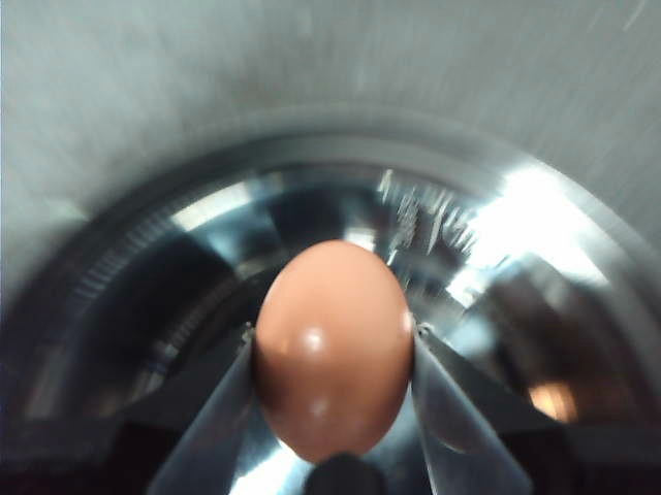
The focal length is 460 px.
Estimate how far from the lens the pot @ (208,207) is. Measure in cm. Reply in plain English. Its depth is about 17.7 centimeters.
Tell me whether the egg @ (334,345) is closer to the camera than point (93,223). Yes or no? yes
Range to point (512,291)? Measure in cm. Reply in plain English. The camera is 17.7 centimeters from point (512,291).
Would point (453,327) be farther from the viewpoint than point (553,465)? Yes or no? yes
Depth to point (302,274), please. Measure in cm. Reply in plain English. Close to 11.7 centimeters.
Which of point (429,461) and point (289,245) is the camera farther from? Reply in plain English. The farther one is point (289,245).
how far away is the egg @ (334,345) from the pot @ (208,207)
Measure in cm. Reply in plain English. Around 9.5 centimeters, point to point.
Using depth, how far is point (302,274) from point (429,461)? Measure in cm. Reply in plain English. ~5.4 centimeters
